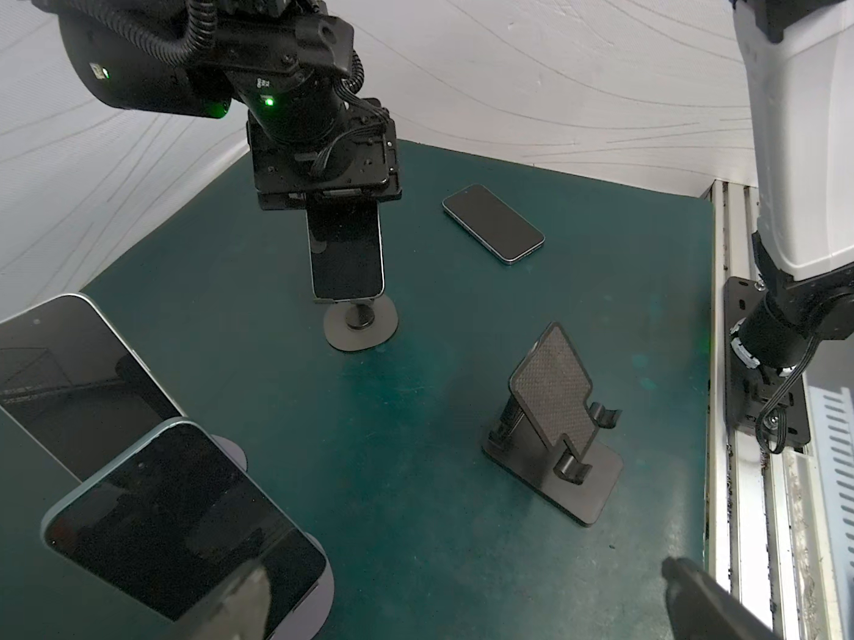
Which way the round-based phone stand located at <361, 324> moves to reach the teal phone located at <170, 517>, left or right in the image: left.
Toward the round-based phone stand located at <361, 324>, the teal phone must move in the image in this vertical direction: up.
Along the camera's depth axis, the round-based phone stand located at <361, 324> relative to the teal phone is farther.
